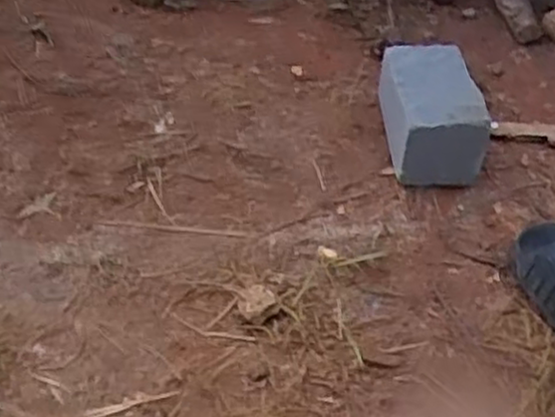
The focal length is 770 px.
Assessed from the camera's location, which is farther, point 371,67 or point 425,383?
point 371,67

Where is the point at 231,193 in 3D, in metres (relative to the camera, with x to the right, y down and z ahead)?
(-0.053, -0.018, 0.927)

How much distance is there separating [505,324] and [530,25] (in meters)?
0.68

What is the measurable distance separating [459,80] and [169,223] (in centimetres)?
40.1

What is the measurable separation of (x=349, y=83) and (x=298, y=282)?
0.41m

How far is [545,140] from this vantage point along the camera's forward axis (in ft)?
3.40

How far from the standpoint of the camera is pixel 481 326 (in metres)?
0.78

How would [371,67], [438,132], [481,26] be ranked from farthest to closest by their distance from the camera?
[481,26]
[371,67]
[438,132]

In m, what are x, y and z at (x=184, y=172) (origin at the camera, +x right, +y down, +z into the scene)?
(-0.110, -0.044, 0.941)

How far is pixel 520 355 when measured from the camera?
0.74 metres

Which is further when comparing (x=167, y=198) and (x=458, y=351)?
(x=167, y=198)

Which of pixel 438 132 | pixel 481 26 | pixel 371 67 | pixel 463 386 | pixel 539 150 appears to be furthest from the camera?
pixel 481 26

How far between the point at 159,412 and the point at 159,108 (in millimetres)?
443

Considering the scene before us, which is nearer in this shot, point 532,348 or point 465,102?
point 532,348

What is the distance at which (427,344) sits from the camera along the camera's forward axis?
75.7 cm

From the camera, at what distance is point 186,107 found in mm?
1025

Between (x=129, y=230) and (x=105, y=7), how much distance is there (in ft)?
1.70

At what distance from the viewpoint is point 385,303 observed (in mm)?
800

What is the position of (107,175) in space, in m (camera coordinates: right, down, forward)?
(-0.201, -0.040, 0.942)

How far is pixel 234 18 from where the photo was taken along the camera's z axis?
49.74 inches

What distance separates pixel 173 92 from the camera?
3.460 feet

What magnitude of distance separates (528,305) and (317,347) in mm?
234

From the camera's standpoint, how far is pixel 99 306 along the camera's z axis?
795mm
